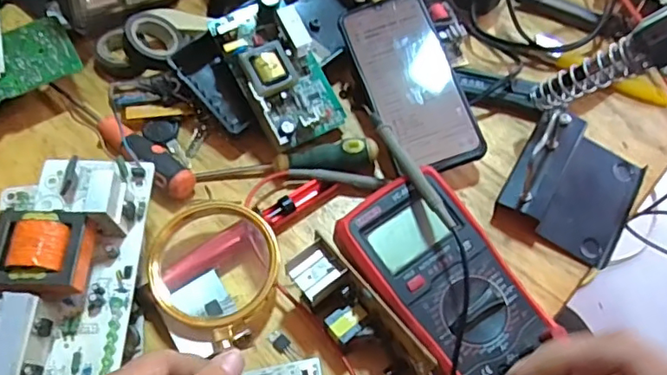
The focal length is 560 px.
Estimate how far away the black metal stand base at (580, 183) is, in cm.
45.8
